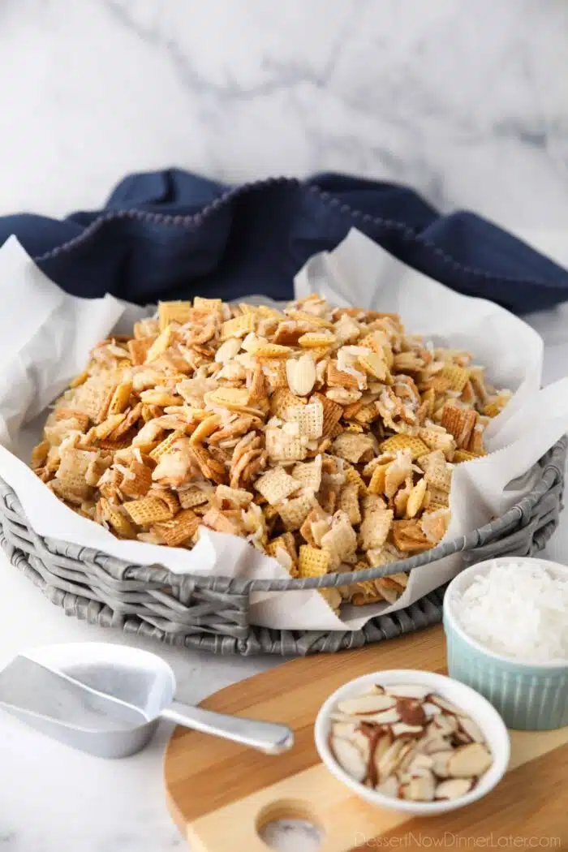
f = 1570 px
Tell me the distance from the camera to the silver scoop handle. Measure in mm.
673
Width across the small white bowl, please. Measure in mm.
81
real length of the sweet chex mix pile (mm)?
227
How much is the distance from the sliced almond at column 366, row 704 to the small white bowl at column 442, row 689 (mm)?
36
